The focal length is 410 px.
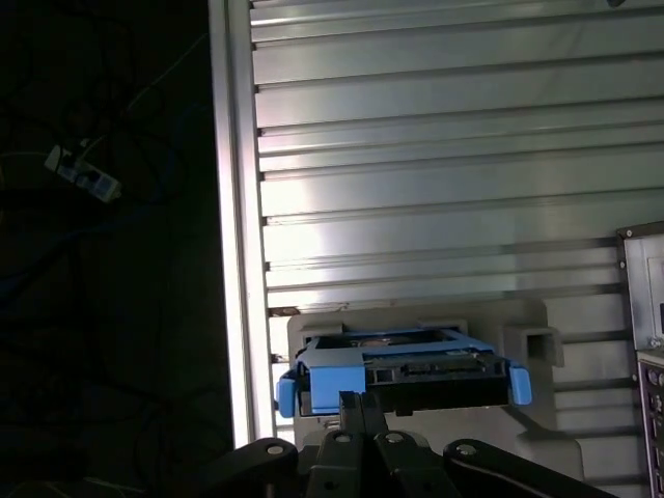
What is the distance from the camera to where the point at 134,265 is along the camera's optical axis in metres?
1.19

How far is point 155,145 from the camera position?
1.21 m

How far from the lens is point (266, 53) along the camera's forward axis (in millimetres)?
365

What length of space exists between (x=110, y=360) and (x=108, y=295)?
0.19 meters

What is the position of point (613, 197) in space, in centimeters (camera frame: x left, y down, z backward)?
(-24.1, -5.0, -34.6)

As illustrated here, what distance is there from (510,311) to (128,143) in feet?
3.97

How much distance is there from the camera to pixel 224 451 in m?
1.15

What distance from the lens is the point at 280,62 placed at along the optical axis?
36.4 cm

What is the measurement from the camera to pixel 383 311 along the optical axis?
0.35 metres

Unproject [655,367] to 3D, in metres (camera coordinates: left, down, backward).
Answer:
(-0.247, 0.084, -0.309)

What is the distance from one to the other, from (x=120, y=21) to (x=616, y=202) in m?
1.43

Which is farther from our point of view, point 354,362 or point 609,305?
point 609,305

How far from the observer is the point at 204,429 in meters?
1.16

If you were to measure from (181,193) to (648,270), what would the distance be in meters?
1.13

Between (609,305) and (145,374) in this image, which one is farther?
(145,374)

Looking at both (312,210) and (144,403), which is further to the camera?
(144,403)

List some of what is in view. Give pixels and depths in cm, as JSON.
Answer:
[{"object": "disk", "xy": [436, 371], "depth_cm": 19.6}, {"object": "grey holder", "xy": [529, 343], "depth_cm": 32.4}, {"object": "power strip", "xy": [84, 174], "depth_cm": 119.1}]

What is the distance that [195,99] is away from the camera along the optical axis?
3.991 ft
